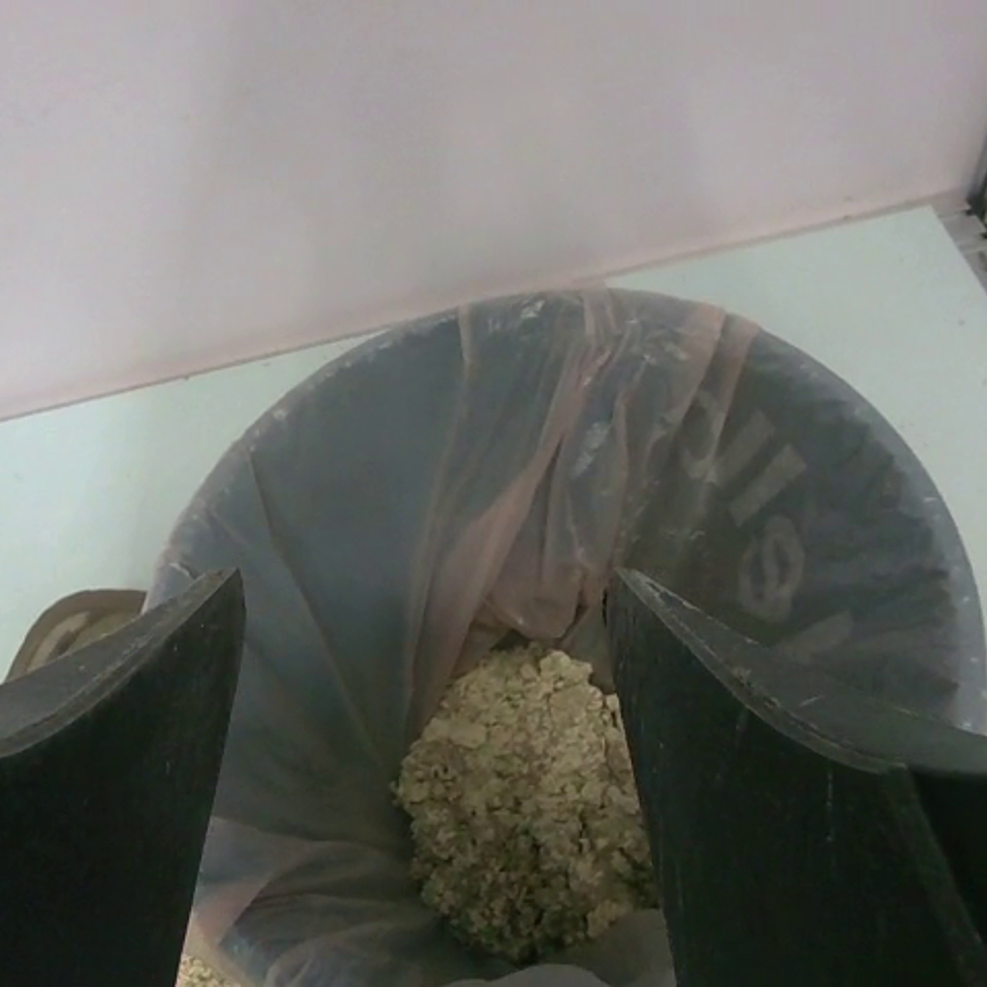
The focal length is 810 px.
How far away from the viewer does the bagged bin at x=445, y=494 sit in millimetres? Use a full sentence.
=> The distance between the lens and the bagged bin is 334mm.
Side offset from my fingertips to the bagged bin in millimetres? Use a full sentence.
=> Measured sideways from the fingers, the position of the bagged bin is 8mm to the right.
